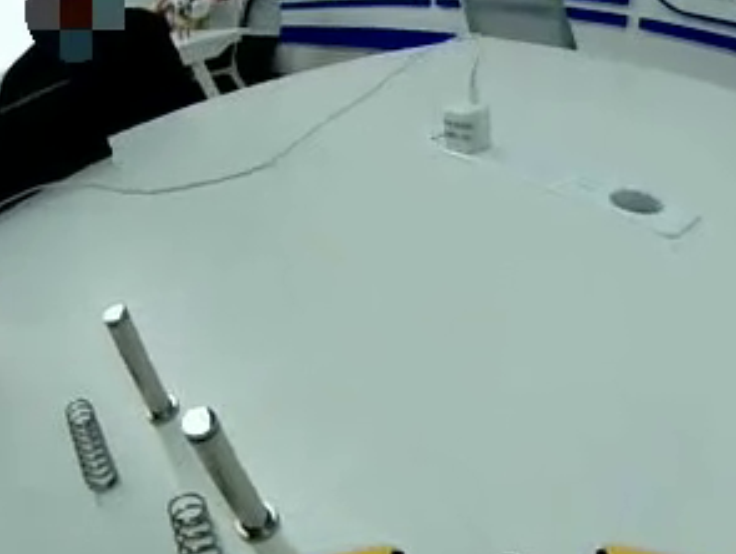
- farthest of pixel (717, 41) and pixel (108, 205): pixel (717, 41)
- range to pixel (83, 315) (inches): 12.5
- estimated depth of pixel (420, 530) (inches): 6.6
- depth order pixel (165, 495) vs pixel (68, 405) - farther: pixel (68, 405)
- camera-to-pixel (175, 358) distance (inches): 10.5
